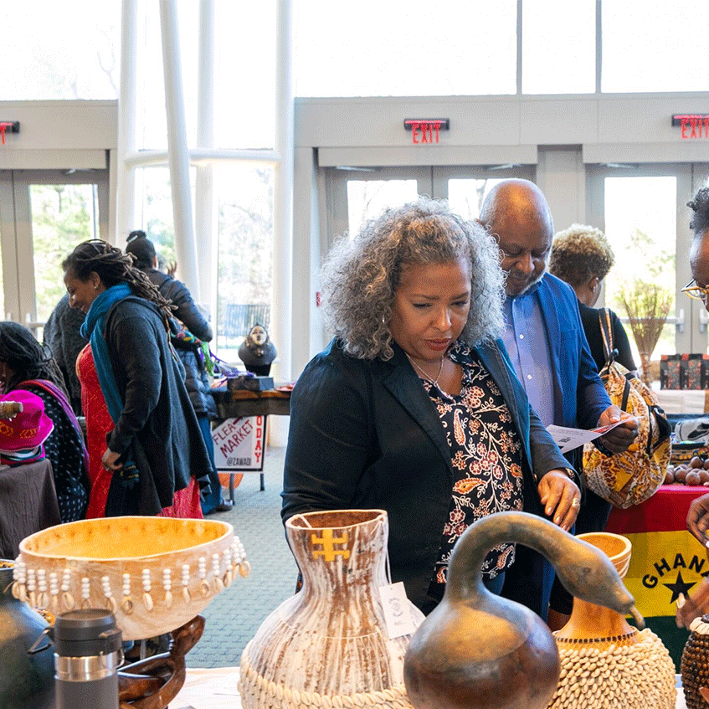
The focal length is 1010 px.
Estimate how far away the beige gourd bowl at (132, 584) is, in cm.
118.9
